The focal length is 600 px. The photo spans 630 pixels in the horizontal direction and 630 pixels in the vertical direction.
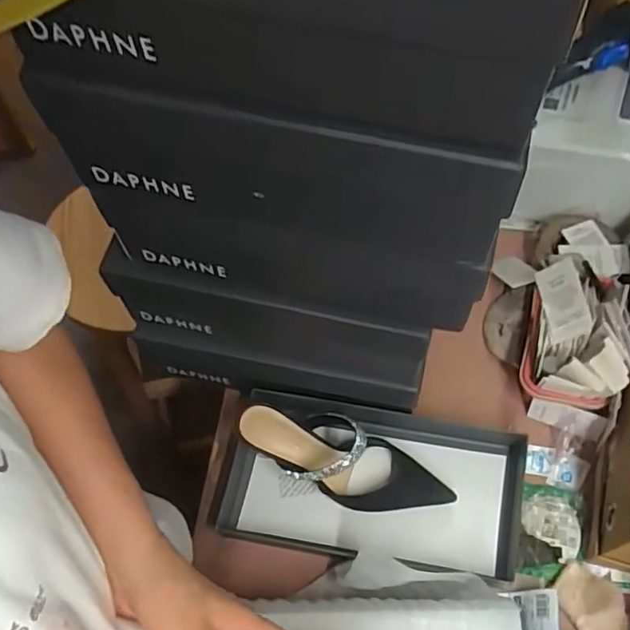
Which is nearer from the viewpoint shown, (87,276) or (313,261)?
(313,261)

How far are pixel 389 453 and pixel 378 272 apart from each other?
0.24 m

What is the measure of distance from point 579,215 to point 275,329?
0.43m

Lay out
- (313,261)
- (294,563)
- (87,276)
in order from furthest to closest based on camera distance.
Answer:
(87,276), (294,563), (313,261)

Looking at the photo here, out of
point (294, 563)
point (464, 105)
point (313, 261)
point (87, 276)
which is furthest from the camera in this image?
point (87, 276)

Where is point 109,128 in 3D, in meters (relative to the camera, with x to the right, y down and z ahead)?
(-0.127, -0.108, 0.422)

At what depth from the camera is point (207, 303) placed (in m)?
0.57

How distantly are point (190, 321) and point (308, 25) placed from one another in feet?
1.11

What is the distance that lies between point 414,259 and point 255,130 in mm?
136

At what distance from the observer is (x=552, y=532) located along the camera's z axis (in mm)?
577

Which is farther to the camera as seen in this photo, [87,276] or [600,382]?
[87,276]

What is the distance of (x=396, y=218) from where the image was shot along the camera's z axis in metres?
0.41

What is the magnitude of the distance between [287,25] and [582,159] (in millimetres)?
492

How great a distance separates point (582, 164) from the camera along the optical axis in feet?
2.31

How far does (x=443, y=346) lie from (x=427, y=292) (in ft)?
0.97

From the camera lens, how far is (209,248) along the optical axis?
19.88 inches

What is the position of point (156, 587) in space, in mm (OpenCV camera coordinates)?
(-97, 165, 338)

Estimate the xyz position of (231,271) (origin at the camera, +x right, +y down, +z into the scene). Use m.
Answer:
(-0.068, -0.028, 0.526)

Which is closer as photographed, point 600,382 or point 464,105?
point 464,105

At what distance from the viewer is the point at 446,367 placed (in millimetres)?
742

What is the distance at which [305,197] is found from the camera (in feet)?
1.39

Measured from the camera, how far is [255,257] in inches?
19.59

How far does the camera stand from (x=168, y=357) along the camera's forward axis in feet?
2.18
